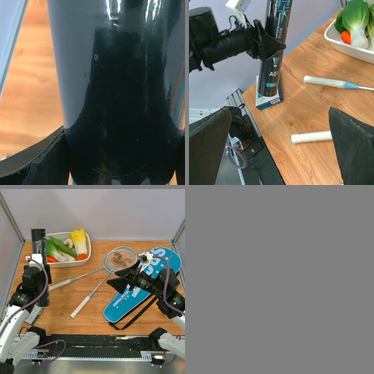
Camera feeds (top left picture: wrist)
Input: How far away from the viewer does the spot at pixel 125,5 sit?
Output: 2.5 inches
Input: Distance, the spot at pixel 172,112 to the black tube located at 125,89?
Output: 1.0 inches
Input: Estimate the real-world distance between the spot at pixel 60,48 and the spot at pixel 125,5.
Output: 1.1 inches
